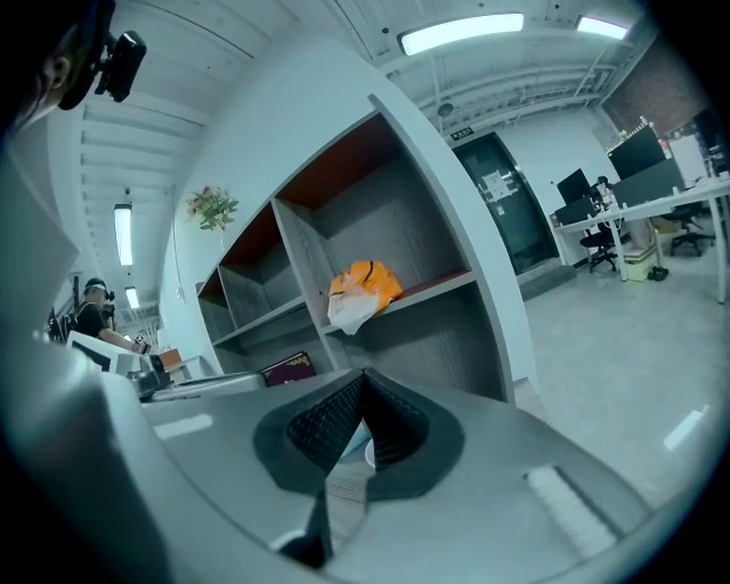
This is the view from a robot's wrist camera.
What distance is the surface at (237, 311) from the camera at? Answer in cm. 43.4 centimetres
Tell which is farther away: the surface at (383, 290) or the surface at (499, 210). The surface at (499, 210)
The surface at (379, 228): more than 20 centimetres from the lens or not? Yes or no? Yes
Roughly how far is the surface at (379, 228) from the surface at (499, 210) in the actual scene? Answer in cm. 317.7 centimetres
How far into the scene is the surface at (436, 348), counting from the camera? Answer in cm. 34.2 centimetres
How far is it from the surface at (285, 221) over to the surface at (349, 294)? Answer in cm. 20.4 centimetres
